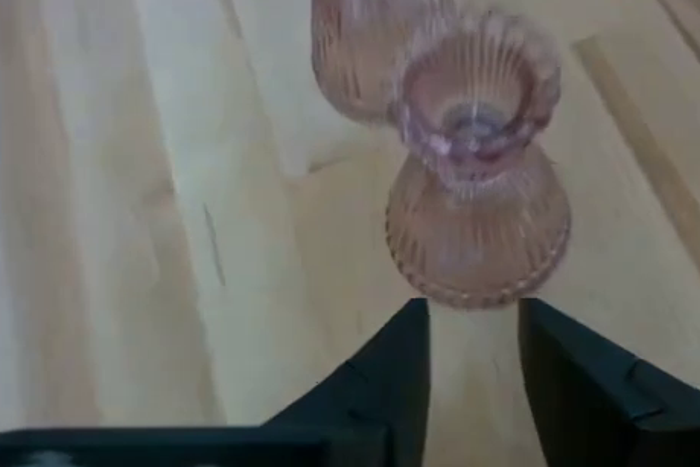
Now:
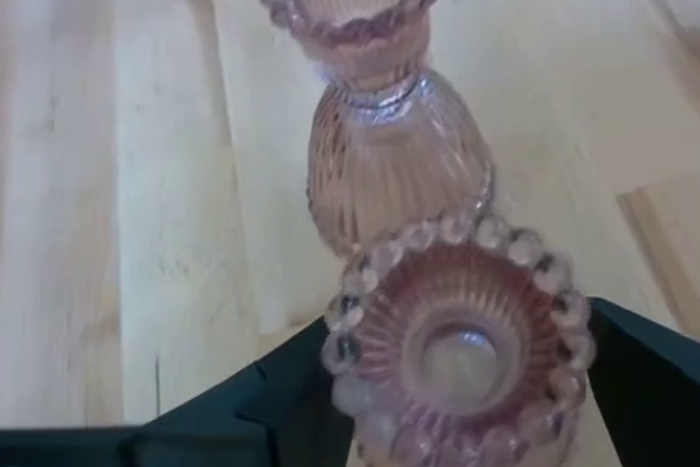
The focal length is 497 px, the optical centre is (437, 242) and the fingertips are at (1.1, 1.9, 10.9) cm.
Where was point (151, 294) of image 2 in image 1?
[193, 152]
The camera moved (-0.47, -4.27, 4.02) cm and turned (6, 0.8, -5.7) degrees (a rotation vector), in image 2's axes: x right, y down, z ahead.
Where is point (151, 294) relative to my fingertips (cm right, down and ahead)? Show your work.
Same point in image 1: (193, 152)
Lens distortion: small
Corrected for the turn = (193, 152) rotated by (-6, -0.8, 5.7) degrees = (196, 181)
Parallax in y = 181 − 294 = -113 px
Pixels from centre = 181 − 242 = -61 px
Depth = (focal length × move down − pixels from centre × move ahead) ÷ parallax = (497 × (-4.27) − (-61) × 4.02) ÷ (-113) = (-2122.19 − (-245.22)) ÷ (-113) = -1876.97 ÷ (-113) = 16.6 cm
Right of the camera ≈ -9.7 cm
Down from the camera ≈ 1.8 cm
From the fingertips = (right, down, depth) − fingertips = (-9.7, 1.8, 16.6) − (1.1, 1.9, 10.9) = (-10.8, -0.1, 5.7) cm
Between the fingers? no
